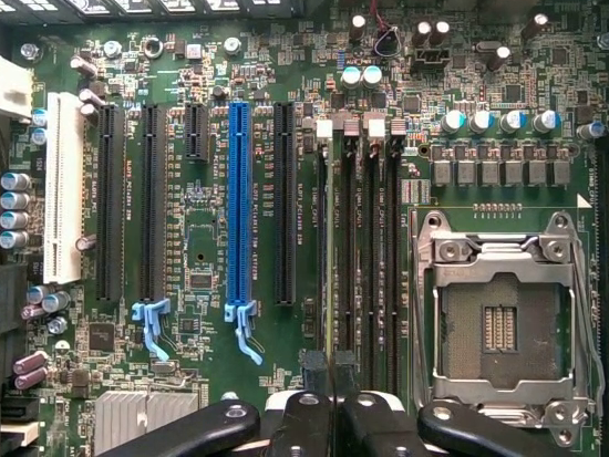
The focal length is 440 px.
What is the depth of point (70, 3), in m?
0.20
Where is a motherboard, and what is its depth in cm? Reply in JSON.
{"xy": [256, 194], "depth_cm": 20.4}
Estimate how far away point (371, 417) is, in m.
0.09
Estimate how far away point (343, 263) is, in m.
0.20
